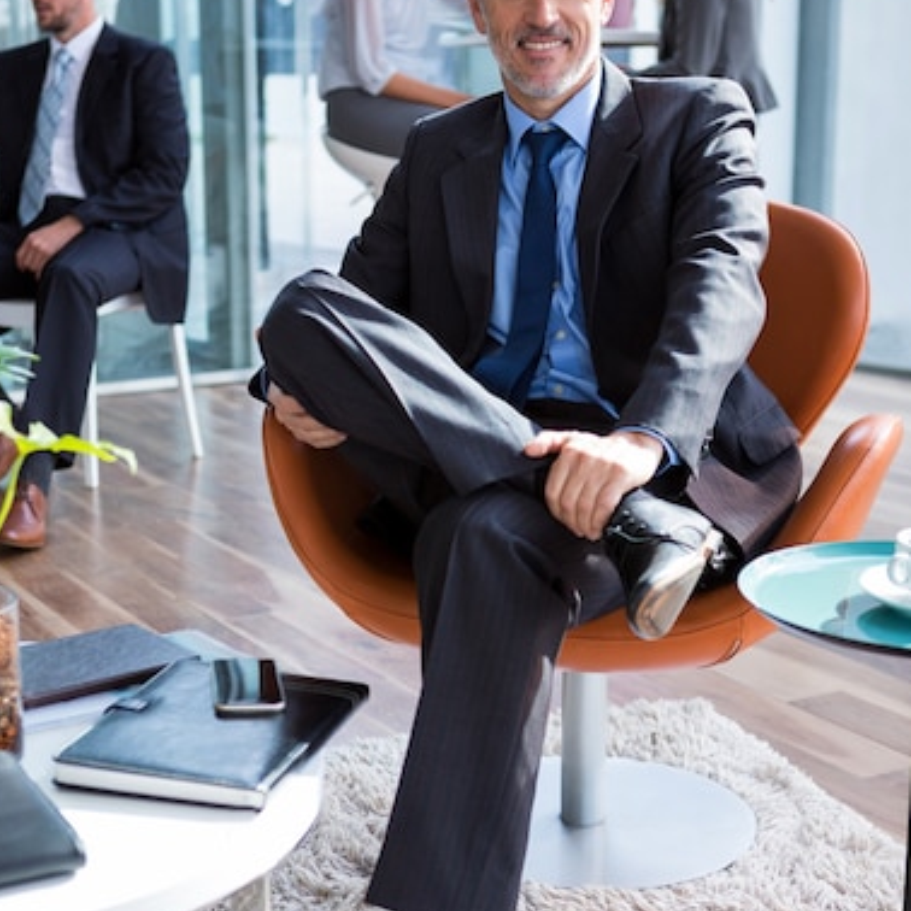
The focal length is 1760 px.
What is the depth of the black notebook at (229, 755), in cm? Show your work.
Endpoints: (53, 778), (367, 688)
Physical span ≈ 27.8 cm
Apparent span = √((367 − 53)² + (778 − 688)²) = 327 px
Distance = focal length × physical span ÷ apparent span = 1760 × 27.8 ÷ 327 = 149.6 cm
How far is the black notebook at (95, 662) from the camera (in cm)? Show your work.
Endpoints: (21, 682), (186, 646)
Physical span ≈ 16.6 cm
Apparent span = √((186 − 21)² + (682 − 646)²) = 169 px
Distance = focal length × physical span ÷ apparent span = 1760 × 16.6 ÷ 169 = 172.9 cm
